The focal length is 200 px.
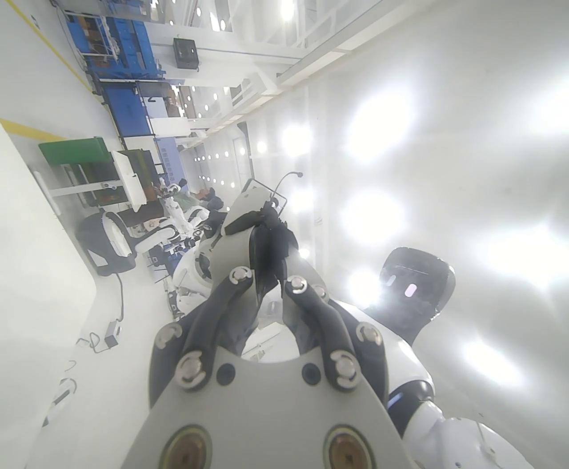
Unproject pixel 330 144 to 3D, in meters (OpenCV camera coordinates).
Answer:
(2.091, -3.259, 7.284)

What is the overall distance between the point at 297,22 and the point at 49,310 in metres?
10.696

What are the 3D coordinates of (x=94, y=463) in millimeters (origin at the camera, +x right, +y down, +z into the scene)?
(-1232, 1581, 1361)

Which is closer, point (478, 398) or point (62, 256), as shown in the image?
point (62, 256)

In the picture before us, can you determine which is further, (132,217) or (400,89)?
(400,89)

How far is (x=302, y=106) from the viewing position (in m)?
8.010

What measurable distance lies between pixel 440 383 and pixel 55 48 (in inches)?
477.16

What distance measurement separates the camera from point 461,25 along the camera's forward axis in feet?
12.843

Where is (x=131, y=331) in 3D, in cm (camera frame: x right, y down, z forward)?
(-191.9, 133.8, 268.3)

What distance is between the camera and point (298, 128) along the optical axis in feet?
27.907

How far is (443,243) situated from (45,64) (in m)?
8.264

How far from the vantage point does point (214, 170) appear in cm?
1135.6

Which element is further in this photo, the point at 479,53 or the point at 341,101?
the point at 341,101

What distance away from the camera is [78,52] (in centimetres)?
436.4

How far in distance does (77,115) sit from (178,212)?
9.592 ft

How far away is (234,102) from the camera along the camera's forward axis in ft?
33.499

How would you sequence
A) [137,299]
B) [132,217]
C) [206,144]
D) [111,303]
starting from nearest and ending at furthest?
1. [111,303]
2. [132,217]
3. [137,299]
4. [206,144]

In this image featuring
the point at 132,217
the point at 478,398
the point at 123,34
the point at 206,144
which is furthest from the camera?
the point at 206,144

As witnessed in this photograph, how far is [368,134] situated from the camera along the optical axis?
6.032 metres

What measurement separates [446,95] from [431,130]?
0.681 metres

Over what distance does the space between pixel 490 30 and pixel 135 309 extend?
26.011 ft

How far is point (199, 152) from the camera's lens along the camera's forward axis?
36.380 feet

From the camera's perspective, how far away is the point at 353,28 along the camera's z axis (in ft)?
15.656
